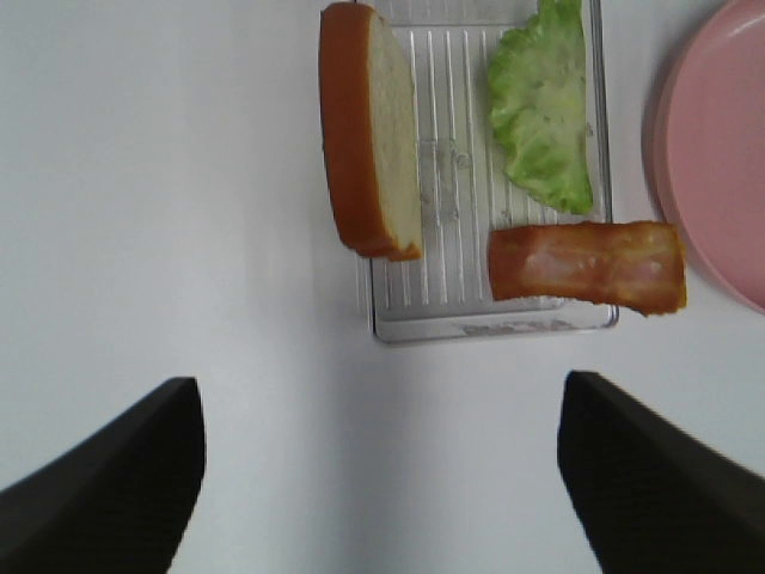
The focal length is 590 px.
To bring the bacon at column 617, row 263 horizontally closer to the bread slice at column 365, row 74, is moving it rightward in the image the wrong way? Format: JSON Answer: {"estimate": "yes"}
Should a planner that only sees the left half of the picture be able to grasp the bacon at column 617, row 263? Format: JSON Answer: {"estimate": "no"}
